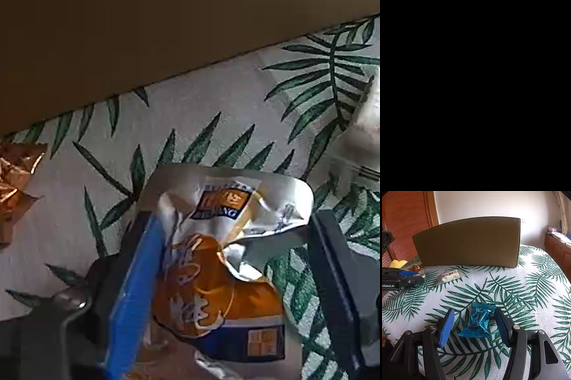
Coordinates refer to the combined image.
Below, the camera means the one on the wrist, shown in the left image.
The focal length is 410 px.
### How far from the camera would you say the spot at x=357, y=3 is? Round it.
It's roughly 7 inches from the lens.

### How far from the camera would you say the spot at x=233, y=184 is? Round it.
It's roughly 5 inches from the lens.

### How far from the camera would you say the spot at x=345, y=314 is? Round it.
It's roughly 3 inches from the lens.

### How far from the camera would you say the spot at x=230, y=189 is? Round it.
It's roughly 5 inches from the lens.

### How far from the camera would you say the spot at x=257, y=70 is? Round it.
It's roughly 7 inches from the lens.

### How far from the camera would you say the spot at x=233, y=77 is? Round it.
It's roughly 7 inches from the lens.

